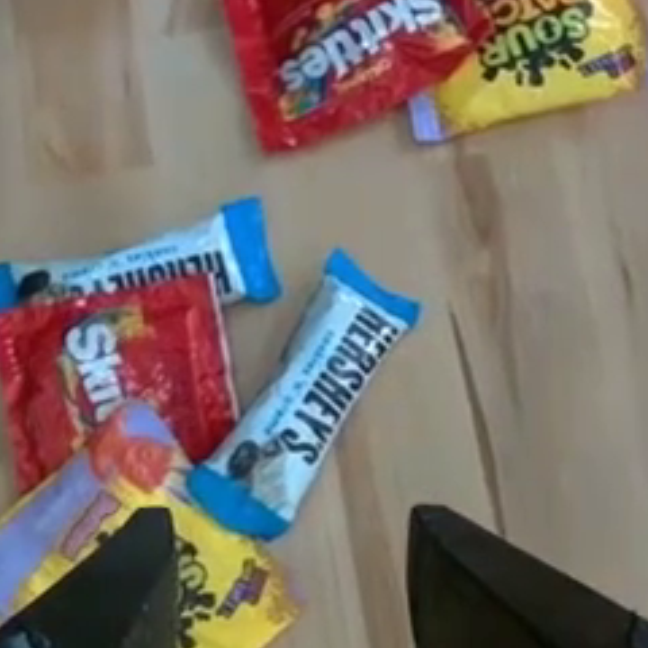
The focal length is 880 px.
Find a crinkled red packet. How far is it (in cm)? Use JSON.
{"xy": [101, 352], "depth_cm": 26.8}
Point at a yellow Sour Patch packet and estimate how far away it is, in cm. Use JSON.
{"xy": [562, 58], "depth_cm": 27.7}
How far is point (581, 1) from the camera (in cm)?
27.6
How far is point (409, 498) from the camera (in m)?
0.266
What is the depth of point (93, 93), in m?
0.305
